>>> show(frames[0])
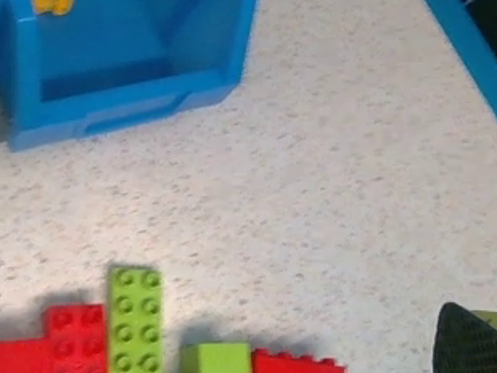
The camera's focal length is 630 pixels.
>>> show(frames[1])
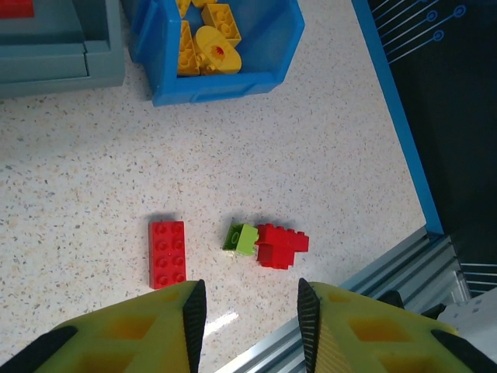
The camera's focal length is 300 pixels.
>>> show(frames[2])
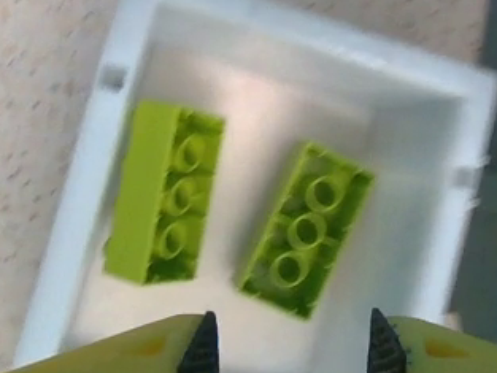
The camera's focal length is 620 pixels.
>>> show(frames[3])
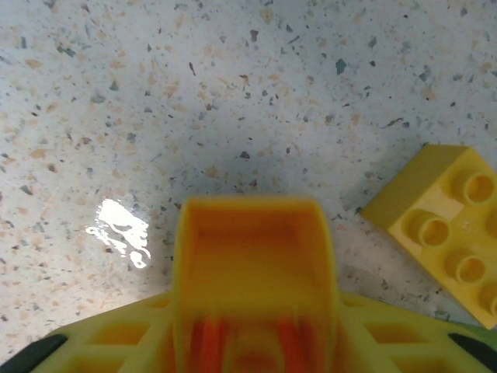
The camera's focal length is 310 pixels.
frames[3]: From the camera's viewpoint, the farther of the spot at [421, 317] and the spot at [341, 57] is the spot at [341, 57].
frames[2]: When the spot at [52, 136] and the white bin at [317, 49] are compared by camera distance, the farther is the spot at [52, 136].
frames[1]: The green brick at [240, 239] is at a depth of 32.2cm.
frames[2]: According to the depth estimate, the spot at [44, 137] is 24.4cm from the camera.
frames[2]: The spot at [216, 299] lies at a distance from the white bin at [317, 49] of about 12.0cm.
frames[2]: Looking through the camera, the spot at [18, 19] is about 23.9cm away.
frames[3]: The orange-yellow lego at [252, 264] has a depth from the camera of 7.6cm.
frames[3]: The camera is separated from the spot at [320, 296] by 6.7cm.
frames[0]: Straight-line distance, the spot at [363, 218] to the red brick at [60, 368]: 25.7cm.
